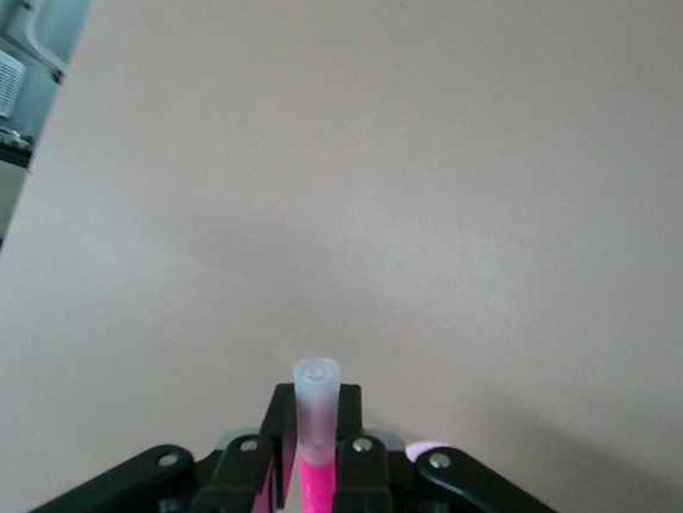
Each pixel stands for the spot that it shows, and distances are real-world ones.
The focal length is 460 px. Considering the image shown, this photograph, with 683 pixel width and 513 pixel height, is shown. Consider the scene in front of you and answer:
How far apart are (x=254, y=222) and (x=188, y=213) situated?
0.09m

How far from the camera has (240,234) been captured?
0.42m

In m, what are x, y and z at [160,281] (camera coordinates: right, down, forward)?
(-0.183, 0.026, 0.463)

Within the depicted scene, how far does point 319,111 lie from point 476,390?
10.27 inches

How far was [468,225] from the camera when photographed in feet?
1.05

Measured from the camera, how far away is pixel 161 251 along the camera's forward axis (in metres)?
0.47

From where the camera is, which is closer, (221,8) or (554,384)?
(554,384)

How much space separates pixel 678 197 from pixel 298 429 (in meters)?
0.25

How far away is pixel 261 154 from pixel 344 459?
1.150 feet

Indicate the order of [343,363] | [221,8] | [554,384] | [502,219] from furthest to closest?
[221,8] → [343,363] → [502,219] → [554,384]

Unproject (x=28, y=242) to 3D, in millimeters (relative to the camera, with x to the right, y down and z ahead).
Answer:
(-409, -18, 598)

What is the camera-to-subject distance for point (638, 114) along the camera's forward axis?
28.0 centimetres

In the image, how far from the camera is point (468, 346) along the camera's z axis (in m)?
0.31

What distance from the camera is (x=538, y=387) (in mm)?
282

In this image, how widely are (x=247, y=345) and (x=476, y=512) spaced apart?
32.2 cm

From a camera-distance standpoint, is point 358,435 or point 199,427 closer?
point 358,435

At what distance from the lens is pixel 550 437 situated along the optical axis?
274 mm

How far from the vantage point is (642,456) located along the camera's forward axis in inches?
9.88

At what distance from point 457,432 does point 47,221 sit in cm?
55.7

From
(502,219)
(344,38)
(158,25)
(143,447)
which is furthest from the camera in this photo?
(158,25)

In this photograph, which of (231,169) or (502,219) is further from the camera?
(231,169)

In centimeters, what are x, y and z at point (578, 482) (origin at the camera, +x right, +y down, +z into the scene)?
(13.9, 13.2, 26.4)

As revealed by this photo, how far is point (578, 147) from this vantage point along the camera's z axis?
0.962 feet
